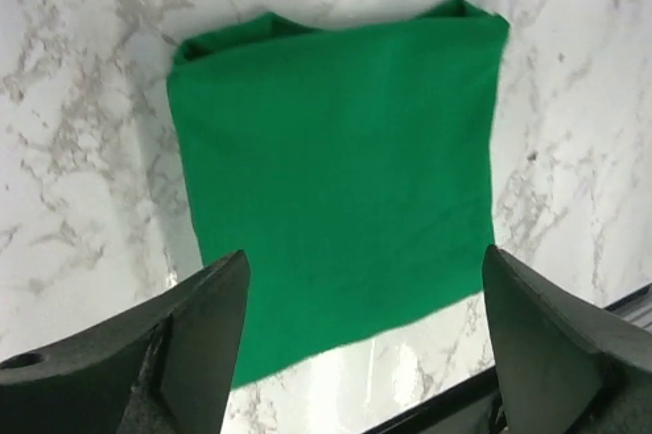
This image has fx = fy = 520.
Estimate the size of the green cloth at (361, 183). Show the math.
True size: about 18.5 cm
Endpoints: (332, 30), (389, 327)
Size in the image = sqrt((389 - 332)^2 + (327 - 30)^2) = 302 px
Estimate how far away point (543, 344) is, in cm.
9.5
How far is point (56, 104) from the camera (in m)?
0.221
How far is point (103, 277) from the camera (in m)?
0.259
